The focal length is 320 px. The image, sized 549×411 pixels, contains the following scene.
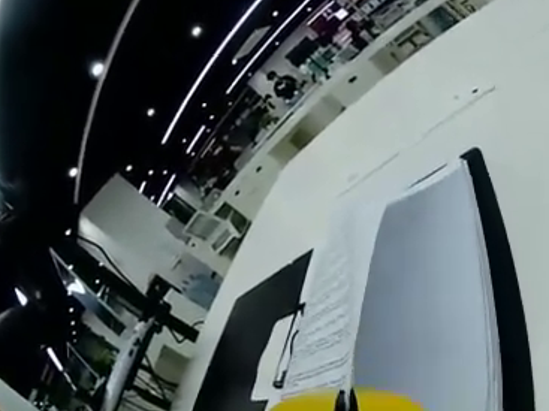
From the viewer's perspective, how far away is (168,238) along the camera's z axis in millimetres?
4467

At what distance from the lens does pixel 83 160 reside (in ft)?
11.752

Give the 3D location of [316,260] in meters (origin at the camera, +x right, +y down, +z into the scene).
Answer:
(0.051, 0.068, 0.384)

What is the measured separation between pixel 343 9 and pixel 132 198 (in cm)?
440.7

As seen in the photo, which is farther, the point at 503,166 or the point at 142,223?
the point at 142,223

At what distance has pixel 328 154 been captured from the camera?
760 mm

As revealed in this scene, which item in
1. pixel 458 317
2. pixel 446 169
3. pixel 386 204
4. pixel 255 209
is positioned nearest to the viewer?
pixel 458 317

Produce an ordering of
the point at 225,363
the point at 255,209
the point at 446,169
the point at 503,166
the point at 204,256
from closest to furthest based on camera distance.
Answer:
the point at 503,166, the point at 446,169, the point at 225,363, the point at 255,209, the point at 204,256

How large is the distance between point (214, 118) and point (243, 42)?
1583 mm

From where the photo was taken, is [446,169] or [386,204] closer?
[446,169]

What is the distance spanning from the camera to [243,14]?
14.849ft

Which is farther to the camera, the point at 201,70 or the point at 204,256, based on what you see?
the point at 201,70

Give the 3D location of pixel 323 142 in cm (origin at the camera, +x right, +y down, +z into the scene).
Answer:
(14.1, -18.9, 92.4)

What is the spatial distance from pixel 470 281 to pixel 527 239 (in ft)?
0.156

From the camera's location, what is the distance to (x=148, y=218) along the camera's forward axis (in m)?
4.555

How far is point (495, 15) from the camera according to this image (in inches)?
19.71

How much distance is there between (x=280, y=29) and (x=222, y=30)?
1315 mm

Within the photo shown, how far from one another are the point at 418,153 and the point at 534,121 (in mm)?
165

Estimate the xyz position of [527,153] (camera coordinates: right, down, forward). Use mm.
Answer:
(199, -52, 194)

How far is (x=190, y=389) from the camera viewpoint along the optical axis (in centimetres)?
50.0

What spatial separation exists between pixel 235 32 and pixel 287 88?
141.7 cm

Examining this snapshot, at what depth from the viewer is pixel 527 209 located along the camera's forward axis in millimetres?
163

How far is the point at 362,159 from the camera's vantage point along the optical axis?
52.3 cm
